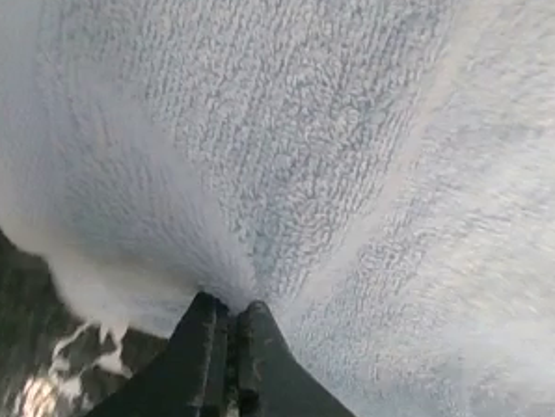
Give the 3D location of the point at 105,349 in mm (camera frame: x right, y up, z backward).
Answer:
(-42, -34, -175)

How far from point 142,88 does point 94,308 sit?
0.053m

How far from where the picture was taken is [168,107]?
0.155m

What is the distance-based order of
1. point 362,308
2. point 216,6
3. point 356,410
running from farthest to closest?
point 362,308 → point 216,6 → point 356,410

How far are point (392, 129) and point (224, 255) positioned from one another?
4.9cm

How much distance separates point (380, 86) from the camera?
0.549 ft

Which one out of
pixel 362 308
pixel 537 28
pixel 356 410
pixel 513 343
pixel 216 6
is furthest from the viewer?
pixel 513 343

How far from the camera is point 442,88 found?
17.2 cm

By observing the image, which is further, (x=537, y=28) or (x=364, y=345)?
(x=364, y=345)

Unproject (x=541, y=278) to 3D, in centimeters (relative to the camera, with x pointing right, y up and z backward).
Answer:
(7.6, -2.0, -21.4)

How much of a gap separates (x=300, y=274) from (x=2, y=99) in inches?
3.28

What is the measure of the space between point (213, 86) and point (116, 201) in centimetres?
3.3

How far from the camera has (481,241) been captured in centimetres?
20.0

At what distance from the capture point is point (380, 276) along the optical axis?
194mm

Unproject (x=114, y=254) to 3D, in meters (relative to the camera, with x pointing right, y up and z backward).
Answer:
(-0.037, -0.010, -0.161)

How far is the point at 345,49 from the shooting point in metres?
0.161

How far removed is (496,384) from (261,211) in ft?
0.350

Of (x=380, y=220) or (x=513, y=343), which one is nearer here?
(x=380, y=220)

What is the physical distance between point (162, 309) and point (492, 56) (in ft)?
0.320

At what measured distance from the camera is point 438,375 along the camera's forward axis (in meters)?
0.220

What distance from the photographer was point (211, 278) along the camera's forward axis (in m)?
0.170

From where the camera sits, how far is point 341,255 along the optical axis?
18.6cm

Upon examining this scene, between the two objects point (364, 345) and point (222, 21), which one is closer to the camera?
point (222, 21)
